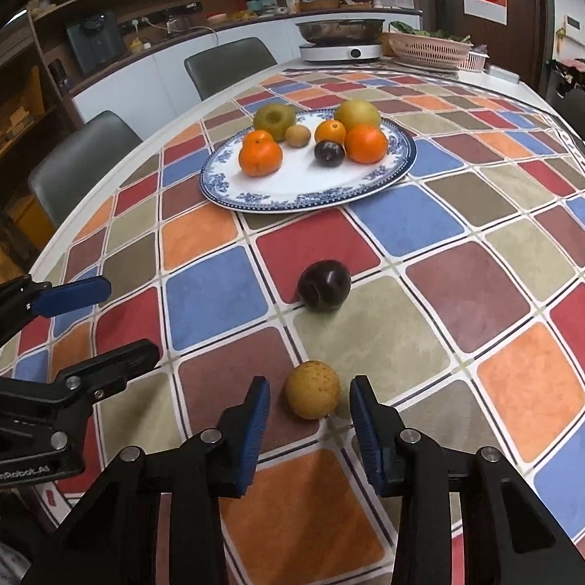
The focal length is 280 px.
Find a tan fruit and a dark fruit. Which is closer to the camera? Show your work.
Tan fruit: at (311, 384), depth ≈ 12.0 cm
Dark fruit: at (324, 284), depth ≈ 14.3 cm
Depths: 12.0 < 14.3
Closer to the camera: tan fruit
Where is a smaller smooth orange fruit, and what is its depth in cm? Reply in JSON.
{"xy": [331, 131], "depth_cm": 22.4}
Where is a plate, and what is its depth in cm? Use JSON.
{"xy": [301, 184], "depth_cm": 22.5}
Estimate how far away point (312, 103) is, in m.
0.355
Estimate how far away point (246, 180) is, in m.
0.238
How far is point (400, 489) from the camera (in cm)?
6.5
